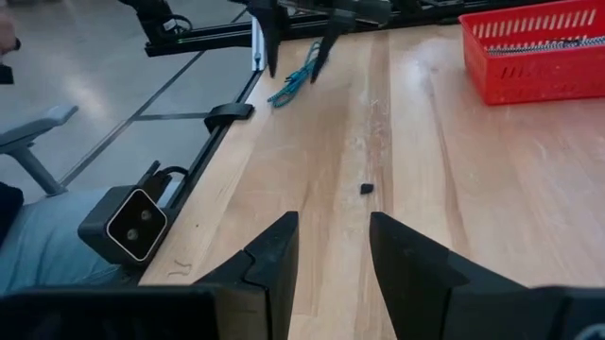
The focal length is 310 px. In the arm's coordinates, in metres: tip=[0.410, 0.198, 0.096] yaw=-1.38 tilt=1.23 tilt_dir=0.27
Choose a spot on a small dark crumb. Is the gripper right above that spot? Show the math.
Small dark crumb: at (367, 189)
Spot straight below the gripper: (359, 338)
Error right in the picture ≈ 0.022 m
Error up in the picture ≈ 0.112 m
Picture right, in the arm's axes = (cos(yaw), sin(yaw)) = (cos(-1.38), sin(-1.38)) = (0.190, -0.982)
Picture up, in the arm's axes = (-sin(yaw), cos(yaw)) = (0.982, 0.190)
Move = error right × picture right + error up × picture up = 0.022 × (0.190, -0.982) + 0.112 × (0.982, 0.190) = (0.114, 0.000) m
New position = tip + move = (0.410, 0.198) + (0.114, 0.000) = (0.524, 0.198) m
Length of the move = √(0.114² + 0.000²) = 0.114 m
Lined up (within 0.02 m)? 0.114 ≥ 0.02, so no
